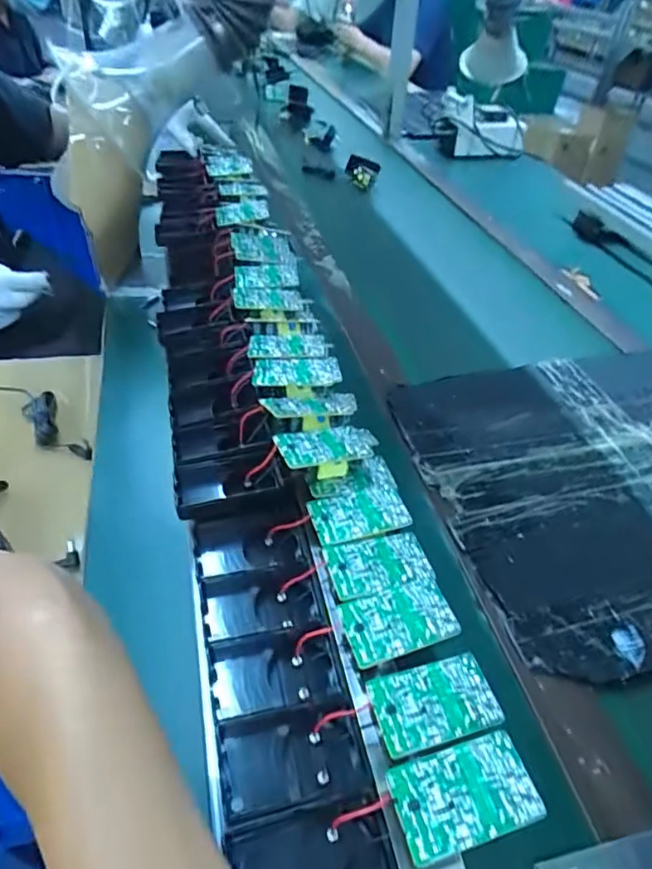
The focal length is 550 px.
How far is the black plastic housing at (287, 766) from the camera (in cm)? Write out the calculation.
Endpoints: (220, 777), (363, 749)
True size ~ 7.4 cm
Size in pixels = sqrt((363 - 220)**2 + (777 - 749)**2) = 146 px
Depth = focal length * true size / size in pixels = 550 * 7.4 / 146 = 27.9 cm
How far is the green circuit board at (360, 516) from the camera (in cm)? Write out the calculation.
Endpoints: (312, 525), (404, 505)
True size ~ 6.3 cm
Size in pixels = sqrt((404 - 312)**2 + (525 - 505)**2) = 94 px
Depth = focal length * true size / size in pixels = 550 * 6.3 / 94 = 36.9 cm
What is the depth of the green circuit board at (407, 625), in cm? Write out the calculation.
Endpoints: (346, 640), (446, 602)
True size ~ 6.1 cm
Size in pixels = sqrt((446 - 346)**2 + (640 - 602)**2) = 107 px
Depth = focal length * true size / size in pixels = 550 * 6.1 / 107 = 31.4 cm
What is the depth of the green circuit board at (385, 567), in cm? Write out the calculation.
Endpoints: (329, 577), (425, 554)
True size ~ 6.1 cm
Size in pixels = sqrt((425 - 329)**2 + (577 - 554)**2) = 99 px
Depth = focal length * true size / size in pixels = 550 * 6.1 / 99 = 33.9 cm
